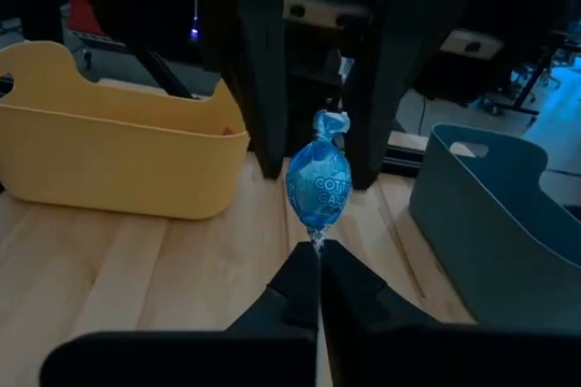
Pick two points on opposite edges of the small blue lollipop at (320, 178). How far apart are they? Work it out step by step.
Actual size ≈ 2.0 cm
Edge pixels: (290, 163), (349, 192)
Size in pixels = √((349 − 290)² + (192 − 163)²) = 66 px
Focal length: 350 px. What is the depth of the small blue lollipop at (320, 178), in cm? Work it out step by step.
Distance from the camera = focal length × actual size ÷ size in pixels = 350 × 2.0 ÷ 66 = 10.6 cm
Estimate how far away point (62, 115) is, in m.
0.291
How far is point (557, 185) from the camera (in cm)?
288.2
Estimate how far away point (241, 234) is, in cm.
39.6
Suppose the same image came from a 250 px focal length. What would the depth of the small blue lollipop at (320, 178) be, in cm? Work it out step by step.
Distance from the camera = focal length × actual size ÷ size in pixels = 250 × 2.0 ÷ 66 = 7.6 cm
